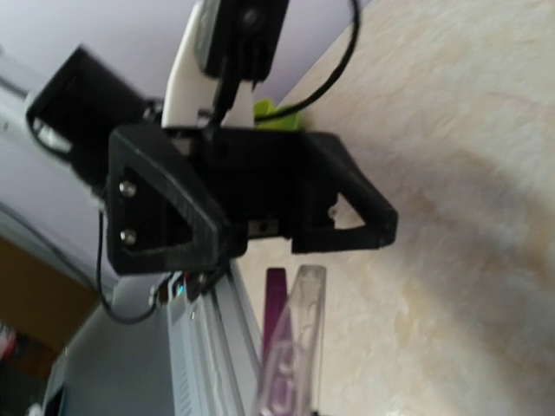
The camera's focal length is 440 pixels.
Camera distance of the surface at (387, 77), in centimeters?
50.0
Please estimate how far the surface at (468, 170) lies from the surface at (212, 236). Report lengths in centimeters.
25.0
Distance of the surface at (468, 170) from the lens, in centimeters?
31.9
